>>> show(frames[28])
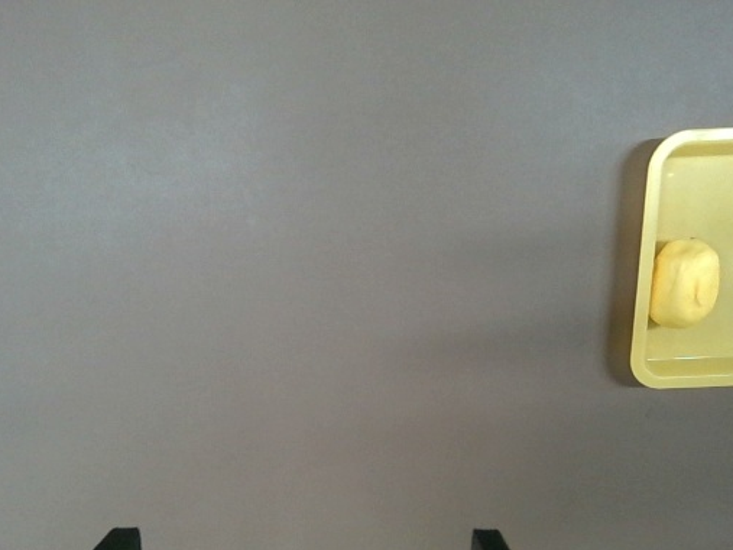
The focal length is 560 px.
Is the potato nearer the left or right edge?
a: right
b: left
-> a
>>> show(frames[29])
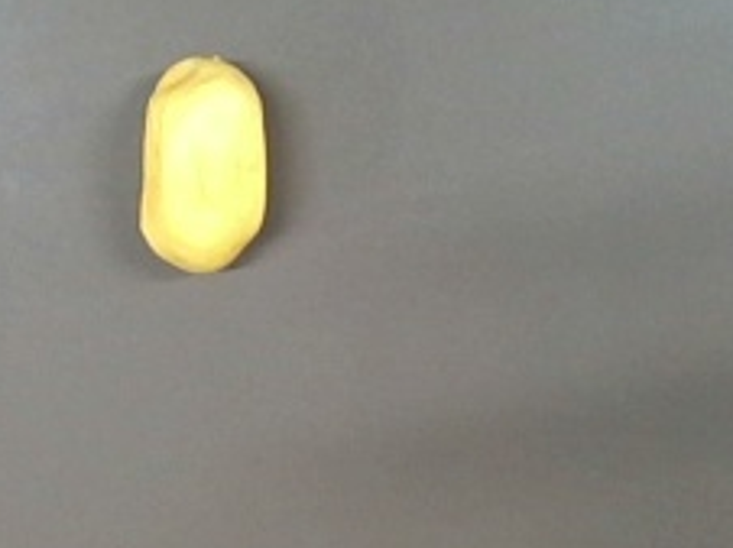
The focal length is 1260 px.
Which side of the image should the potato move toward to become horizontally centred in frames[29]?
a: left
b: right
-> b
